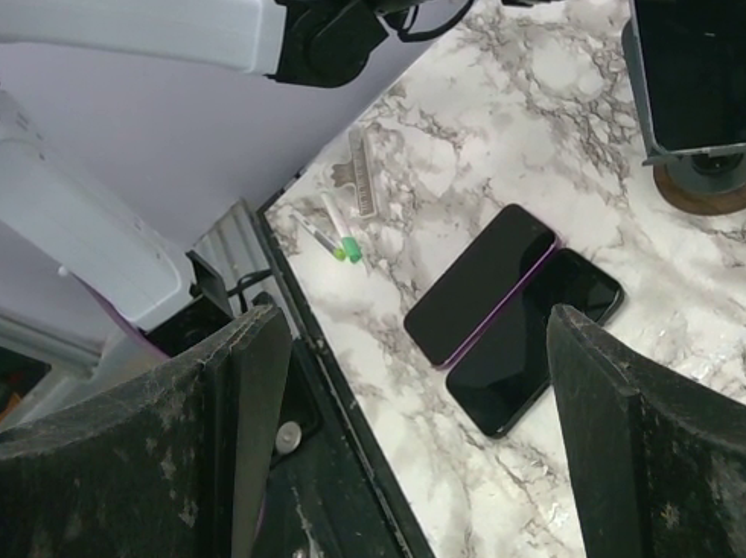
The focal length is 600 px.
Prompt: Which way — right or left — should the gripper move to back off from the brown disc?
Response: left

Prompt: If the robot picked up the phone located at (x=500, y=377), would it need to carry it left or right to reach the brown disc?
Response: right

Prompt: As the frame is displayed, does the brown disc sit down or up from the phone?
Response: up

